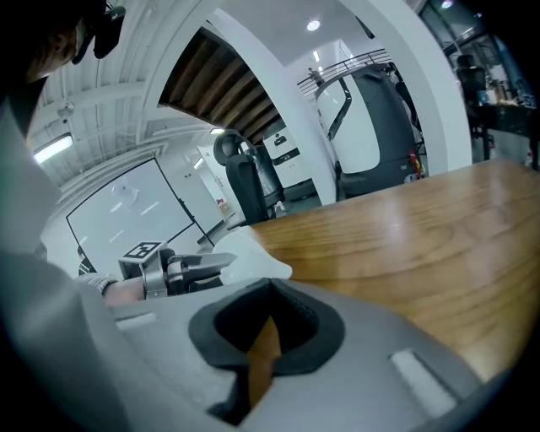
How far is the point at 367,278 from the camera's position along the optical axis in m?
0.124

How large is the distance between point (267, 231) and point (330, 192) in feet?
2.530

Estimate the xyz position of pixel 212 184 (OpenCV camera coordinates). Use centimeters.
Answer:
(-163.8, -86.9, 331.6)

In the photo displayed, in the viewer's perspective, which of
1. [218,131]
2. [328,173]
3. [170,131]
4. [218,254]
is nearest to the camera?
[218,254]

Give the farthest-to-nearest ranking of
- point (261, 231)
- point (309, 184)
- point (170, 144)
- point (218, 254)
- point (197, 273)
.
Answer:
point (170, 144) → point (309, 184) → point (261, 231) → point (218, 254) → point (197, 273)

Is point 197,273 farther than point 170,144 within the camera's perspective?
No

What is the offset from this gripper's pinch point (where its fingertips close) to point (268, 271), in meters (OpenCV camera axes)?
(0.004, 0.022, 0.057)

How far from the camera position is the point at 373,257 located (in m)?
0.141

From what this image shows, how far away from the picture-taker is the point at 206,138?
295.4cm

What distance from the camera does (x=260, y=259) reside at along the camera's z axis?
0.576ft

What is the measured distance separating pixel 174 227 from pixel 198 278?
9.303ft

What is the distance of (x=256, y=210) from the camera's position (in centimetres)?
52.6

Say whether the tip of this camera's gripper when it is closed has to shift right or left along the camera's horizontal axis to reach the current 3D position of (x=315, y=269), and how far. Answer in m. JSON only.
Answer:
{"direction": "right", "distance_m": 0.074}

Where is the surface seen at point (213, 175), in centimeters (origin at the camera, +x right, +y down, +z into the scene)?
(-141.4, -98.7, 287.8)

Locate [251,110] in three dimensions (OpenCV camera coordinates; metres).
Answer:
(-0.337, -1.838, 1.860)

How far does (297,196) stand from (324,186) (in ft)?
2.611

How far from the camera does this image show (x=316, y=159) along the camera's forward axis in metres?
0.852

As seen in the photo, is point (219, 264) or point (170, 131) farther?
point (170, 131)

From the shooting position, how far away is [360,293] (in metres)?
0.114

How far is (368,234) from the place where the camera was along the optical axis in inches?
6.96

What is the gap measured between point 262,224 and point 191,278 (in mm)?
321

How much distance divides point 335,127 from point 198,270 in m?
1.234

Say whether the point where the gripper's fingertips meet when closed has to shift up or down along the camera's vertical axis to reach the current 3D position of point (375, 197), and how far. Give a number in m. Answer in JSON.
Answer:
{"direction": "up", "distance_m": 0.093}

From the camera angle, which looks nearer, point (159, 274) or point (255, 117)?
point (159, 274)

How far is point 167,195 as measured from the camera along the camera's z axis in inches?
88.19

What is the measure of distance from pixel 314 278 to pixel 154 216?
118.05 inches

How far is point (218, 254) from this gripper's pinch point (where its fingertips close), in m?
0.107
